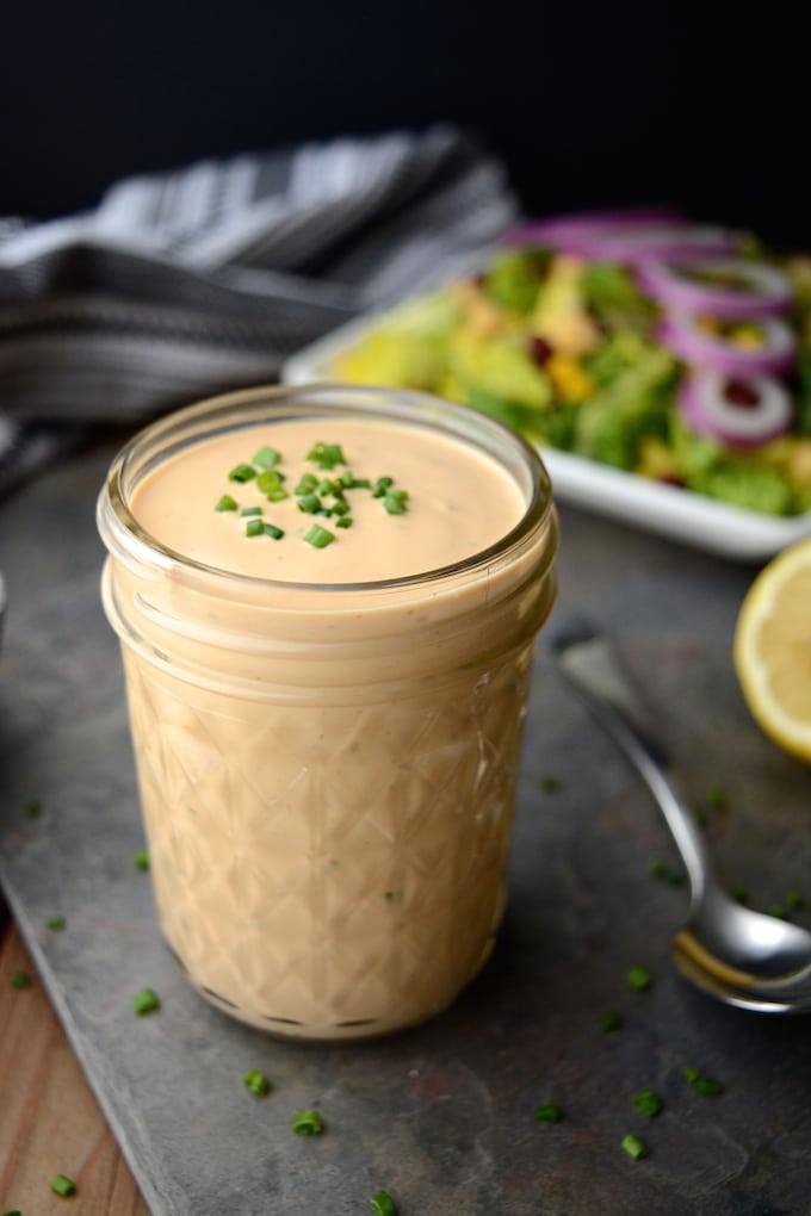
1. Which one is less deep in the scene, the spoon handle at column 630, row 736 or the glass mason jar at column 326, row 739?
the glass mason jar
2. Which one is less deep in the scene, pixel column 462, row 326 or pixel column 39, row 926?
pixel column 39, row 926
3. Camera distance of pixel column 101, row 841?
roughly 35.4 centimetres
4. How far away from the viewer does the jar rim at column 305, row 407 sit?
roughly 32.8 centimetres
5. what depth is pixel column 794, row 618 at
roughly 37.4 centimetres
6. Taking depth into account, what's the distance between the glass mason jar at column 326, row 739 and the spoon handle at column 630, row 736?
roughly 10.4 centimetres
